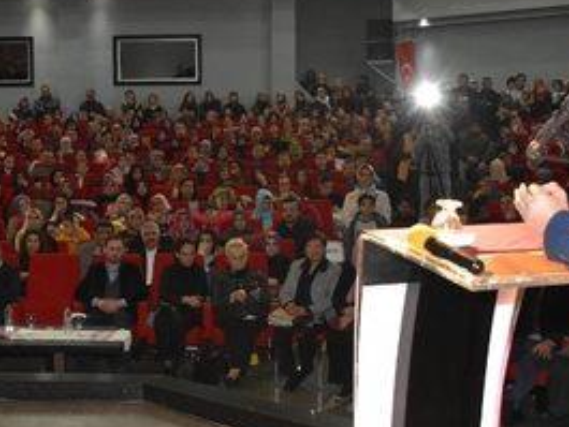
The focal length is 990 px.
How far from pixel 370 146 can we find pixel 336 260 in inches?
250

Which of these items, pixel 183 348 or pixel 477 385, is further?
pixel 183 348

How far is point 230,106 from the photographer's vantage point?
17.1 m

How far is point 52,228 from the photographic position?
8.28 meters

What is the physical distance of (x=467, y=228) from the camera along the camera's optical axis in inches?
94.4

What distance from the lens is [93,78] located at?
727 inches

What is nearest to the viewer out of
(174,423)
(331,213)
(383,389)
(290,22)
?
(383,389)

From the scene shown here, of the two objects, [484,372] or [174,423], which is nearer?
[484,372]

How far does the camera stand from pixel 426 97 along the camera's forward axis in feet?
44.1

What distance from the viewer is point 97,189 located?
11.2m

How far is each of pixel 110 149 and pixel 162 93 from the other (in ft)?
17.7

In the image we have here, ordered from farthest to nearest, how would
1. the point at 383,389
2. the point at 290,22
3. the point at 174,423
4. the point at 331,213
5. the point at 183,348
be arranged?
the point at 290,22, the point at 331,213, the point at 183,348, the point at 174,423, the point at 383,389

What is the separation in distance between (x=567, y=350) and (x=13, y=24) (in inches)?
594

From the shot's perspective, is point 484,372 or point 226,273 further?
point 226,273

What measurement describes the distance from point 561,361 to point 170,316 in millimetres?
2536

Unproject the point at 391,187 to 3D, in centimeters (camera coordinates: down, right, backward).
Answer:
(-27, 112, -1058)

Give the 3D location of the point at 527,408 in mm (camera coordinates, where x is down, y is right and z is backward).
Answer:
(1155, 1422, -5980)

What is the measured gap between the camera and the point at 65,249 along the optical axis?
310 inches

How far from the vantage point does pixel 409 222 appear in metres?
9.51

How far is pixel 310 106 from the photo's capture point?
1684 cm

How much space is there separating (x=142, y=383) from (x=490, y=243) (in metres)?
3.22

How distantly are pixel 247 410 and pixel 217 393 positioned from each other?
1.01 feet

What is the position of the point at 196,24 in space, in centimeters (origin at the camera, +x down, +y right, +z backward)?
(-357, -167, -1854)
